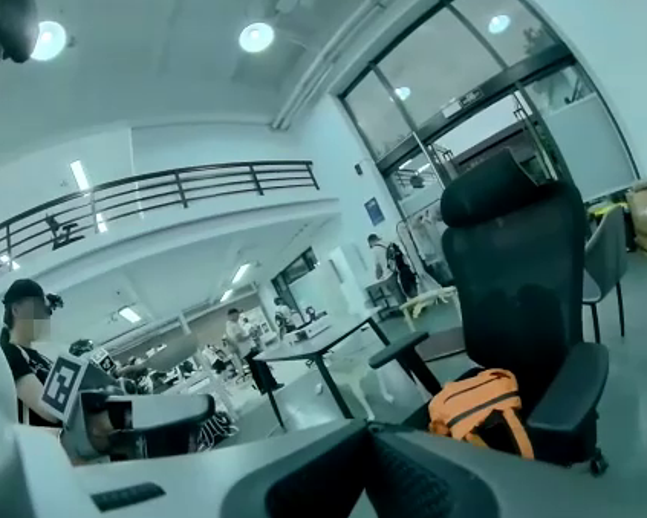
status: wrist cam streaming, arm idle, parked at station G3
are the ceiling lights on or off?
On
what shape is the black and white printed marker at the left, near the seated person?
Square
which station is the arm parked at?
The arm is parked at station G3.
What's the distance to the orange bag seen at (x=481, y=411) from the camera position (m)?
Estimated at 0.38 m.
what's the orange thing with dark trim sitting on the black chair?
A bag
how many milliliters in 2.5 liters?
2.5 liters is 2500 milliliters.
